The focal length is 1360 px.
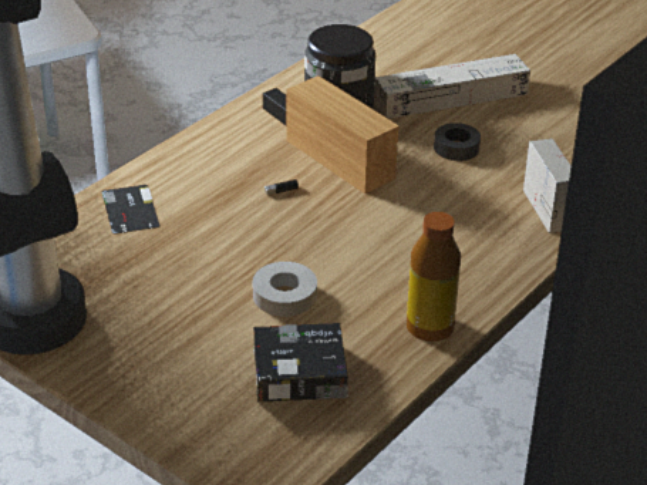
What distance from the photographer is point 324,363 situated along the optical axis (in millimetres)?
1306

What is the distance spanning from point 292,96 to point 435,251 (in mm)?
383

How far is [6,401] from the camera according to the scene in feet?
8.607

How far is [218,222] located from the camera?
1532 millimetres

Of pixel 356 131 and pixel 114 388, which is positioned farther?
pixel 356 131

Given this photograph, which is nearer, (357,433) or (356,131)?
(357,433)

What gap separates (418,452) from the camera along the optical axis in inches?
99.73

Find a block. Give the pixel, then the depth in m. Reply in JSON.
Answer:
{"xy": [275, 104], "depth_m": 1.695}

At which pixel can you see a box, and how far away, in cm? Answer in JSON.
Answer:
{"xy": [451, 86], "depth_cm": 171.3}

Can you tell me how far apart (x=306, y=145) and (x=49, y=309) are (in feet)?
1.383

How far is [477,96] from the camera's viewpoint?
173.6cm

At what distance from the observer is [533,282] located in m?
1.456

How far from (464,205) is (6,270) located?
0.537m

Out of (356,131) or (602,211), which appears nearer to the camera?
(602,211)

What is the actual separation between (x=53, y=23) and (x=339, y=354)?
176.2cm

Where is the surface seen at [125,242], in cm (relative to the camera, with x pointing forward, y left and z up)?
(150.0, 21.8, 0.0)

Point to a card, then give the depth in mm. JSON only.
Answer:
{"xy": [130, 209], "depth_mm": 1547}

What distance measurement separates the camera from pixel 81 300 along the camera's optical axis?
4.494 feet

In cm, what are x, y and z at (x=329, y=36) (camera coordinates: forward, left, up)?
(167.6, -0.7, 25.5)

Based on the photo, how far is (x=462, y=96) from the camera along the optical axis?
172.8 cm
